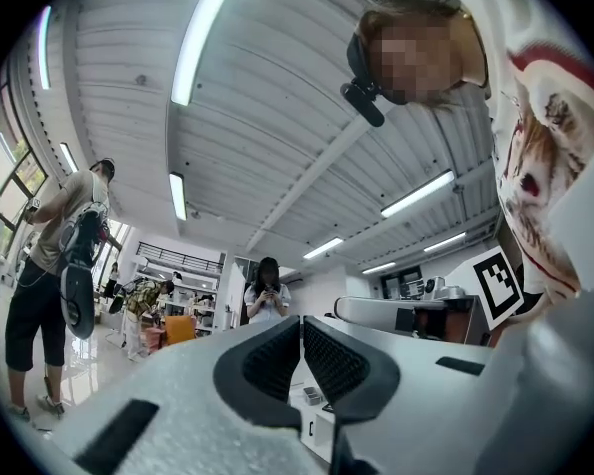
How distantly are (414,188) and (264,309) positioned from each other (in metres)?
3.00

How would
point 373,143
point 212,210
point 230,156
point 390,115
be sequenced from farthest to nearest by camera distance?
point 212,210 > point 230,156 > point 373,143 > point 390,115

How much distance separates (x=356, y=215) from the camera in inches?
118.52

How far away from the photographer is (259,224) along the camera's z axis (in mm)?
3409

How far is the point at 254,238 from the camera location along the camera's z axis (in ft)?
12.47

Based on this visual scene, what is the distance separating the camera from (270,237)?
12.805 ft

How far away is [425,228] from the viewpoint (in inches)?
129.16

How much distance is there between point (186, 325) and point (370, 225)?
3.89 meters

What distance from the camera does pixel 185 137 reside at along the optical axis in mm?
1561

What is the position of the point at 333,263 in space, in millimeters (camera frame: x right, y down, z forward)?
(1341, 955, 5399)

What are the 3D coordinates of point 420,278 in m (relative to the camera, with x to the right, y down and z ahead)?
(4.958, 1.615, 4.916)

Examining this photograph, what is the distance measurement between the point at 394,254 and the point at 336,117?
463.4 centimetres

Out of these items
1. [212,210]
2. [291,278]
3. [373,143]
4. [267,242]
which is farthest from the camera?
[291,278]

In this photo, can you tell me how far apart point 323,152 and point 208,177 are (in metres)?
1.84

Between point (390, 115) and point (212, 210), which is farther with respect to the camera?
point (212, 210)

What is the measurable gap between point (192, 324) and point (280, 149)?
8.670 feet

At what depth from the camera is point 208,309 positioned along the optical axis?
2890 millimetres

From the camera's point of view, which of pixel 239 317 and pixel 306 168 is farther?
pixel 239 317

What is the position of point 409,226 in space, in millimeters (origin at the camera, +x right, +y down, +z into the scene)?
(2793, -295, 3236)

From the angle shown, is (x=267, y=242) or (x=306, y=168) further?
(x=267, y=242)

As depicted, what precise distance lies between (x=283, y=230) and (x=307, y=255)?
2.864 ft

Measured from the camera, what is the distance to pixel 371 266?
5237 millimetres

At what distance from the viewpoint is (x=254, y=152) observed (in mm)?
1876
